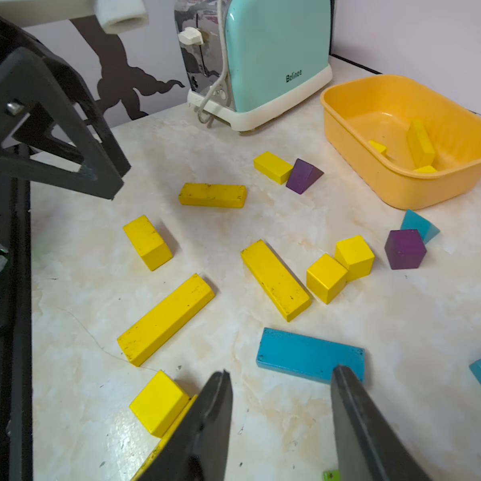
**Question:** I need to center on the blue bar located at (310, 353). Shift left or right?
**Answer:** right

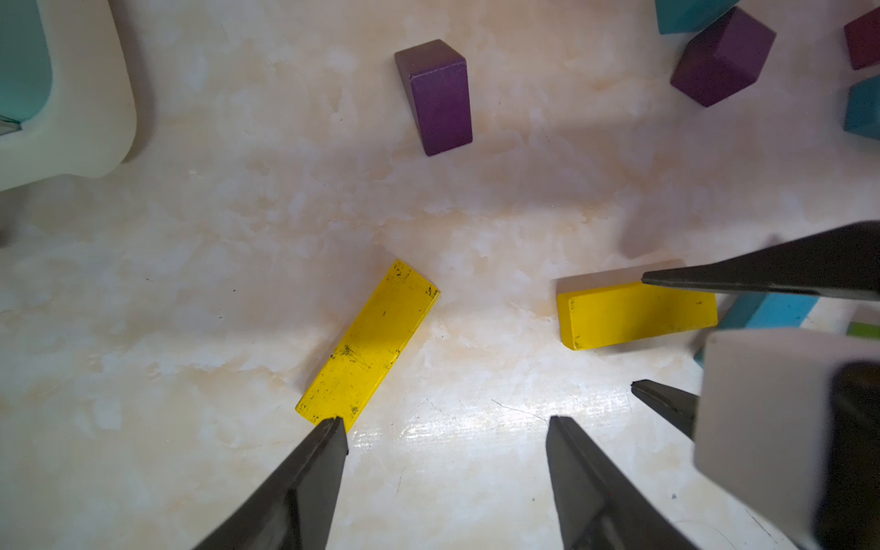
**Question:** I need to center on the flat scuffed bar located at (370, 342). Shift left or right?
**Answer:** left

